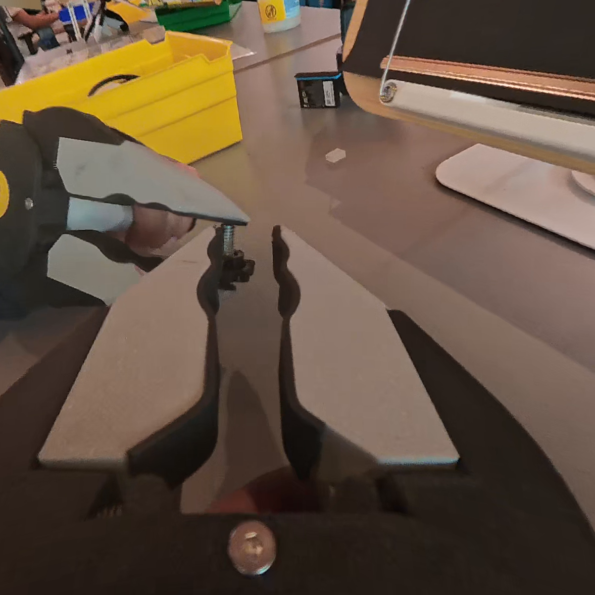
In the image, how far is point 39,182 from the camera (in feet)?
0.586

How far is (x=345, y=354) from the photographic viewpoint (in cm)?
8.6

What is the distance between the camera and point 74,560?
0.048m

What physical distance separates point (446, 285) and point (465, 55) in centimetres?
12.7

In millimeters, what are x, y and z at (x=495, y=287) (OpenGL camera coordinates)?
(110, 8, -249)

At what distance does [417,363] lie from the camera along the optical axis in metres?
0.086

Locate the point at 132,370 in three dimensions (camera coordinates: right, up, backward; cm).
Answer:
(-3.3, -1.4, -7.6)

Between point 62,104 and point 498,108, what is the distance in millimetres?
523

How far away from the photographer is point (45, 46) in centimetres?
171.0

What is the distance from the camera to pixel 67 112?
6.63 inches

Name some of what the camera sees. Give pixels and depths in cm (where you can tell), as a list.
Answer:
- white stand (552, 180): 30.7 cm
- table (447, 335)
- yellow bin (133, 102): 35.7 cm
- green bin (199, 11): 97.8 cm
- small black box (317, 92): 47.3 cm
- screw (234, 263): 14.3 cm

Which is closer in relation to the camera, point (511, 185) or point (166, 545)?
point (166, 545)

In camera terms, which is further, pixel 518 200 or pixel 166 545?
pixel 518 200

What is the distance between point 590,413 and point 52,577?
8.24 inches

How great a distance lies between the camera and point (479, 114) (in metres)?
0.206

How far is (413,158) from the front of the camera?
0.365 meters

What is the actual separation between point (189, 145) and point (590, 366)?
383mm
